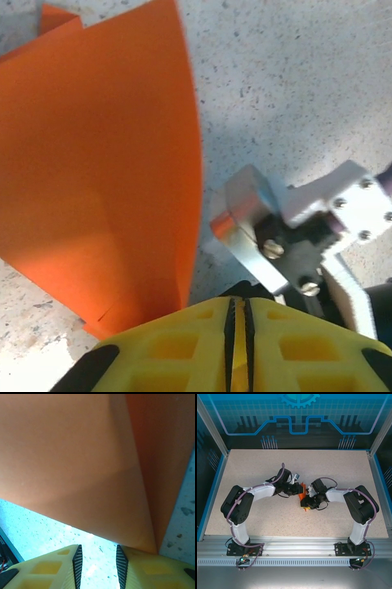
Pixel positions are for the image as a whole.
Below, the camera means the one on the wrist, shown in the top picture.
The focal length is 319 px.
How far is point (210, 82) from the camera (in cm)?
18.6
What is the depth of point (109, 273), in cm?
13.6
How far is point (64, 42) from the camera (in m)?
0.123
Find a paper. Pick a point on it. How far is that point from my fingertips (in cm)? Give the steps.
Where the fingertips would meet: at (240, 312), depth ≈ 9.3 cm
Paper: at (89, 163), depth ≈ 12.5 cm
Ahead = object depth - fingertip depth = 12.5 - 9.3 = 3.2 cm
Right of the fingertips ≈ -5.9 cm
Down from the fingertips ≈ -4.7 cm
Distance = sqrt(ahead^2 + right^2 + down^2) = sqrt(3.2^2 + (-5.9)^2 + (-4.7)^2) = 8.2 cm
